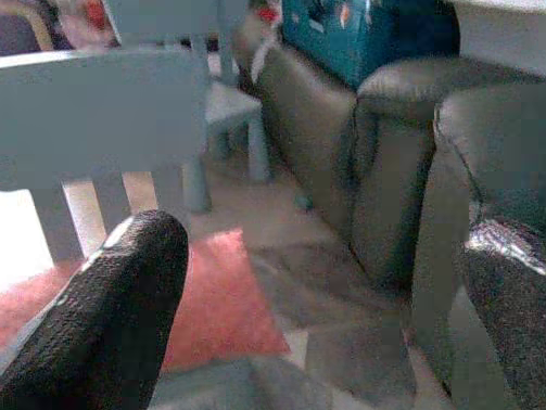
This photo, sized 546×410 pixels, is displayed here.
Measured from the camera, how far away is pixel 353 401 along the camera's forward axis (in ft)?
2.94

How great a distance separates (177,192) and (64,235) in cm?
19.5

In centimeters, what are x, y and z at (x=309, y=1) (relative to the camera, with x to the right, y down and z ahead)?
(10.0, -55.2, 118.3)

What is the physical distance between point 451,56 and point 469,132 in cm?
33.1

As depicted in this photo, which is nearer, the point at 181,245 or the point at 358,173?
the point at 181,245

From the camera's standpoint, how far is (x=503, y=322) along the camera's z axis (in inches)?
3.20

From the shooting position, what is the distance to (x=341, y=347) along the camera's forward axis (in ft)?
3.28

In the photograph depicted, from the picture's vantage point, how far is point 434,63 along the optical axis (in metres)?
0.83

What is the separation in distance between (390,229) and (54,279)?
2.099ft

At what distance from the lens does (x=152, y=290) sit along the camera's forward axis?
8.1 cm

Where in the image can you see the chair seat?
[208,376]

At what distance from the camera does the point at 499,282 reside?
0.08m

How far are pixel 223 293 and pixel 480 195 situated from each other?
0.38m

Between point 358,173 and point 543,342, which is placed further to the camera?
point 358,173

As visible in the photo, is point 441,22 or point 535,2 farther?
point 441,22

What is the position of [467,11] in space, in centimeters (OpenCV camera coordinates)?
(38.3, -38.3, 84.2)

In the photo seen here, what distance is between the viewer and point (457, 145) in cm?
62.0

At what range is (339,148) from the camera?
100.2 cm
